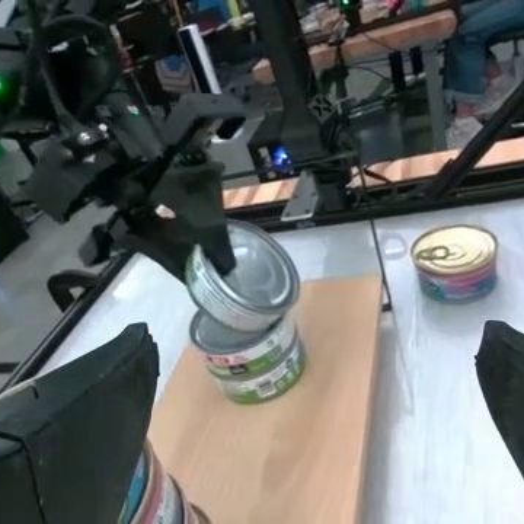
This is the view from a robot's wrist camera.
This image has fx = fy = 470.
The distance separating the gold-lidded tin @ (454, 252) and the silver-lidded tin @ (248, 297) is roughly 27.0 centimeters.
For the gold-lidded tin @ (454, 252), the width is 8.1 centimeters.
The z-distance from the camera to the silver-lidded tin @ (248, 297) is 35.2 centimeters.
